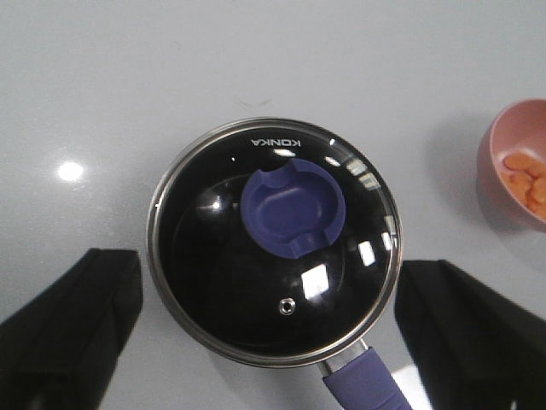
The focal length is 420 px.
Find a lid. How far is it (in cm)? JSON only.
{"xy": [273, 248], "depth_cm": 23.0}
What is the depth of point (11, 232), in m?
0.342
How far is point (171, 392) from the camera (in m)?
0.318
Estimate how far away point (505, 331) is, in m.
0.078
